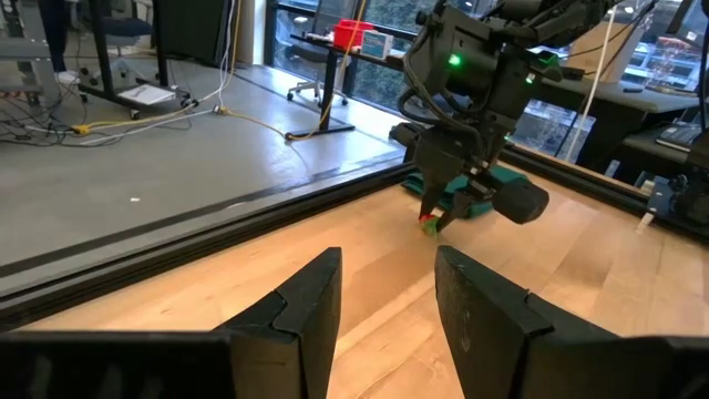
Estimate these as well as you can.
1. In this picture, the berry at 429,223 is left of the gripper or right?
Right
2. how much further does the gripper need to advance to be level with the berry at 429,223
Approximately 307 mm
